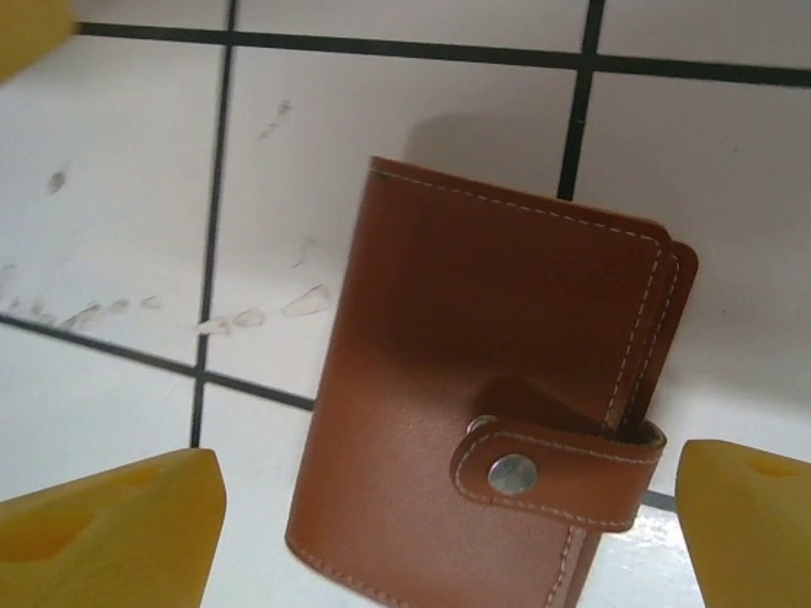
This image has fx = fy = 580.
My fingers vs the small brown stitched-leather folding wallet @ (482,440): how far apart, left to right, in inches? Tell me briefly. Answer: From here, 0.3 in to the right.
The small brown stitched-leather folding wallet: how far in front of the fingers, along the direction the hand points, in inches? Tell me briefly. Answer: It's 0.8 in.
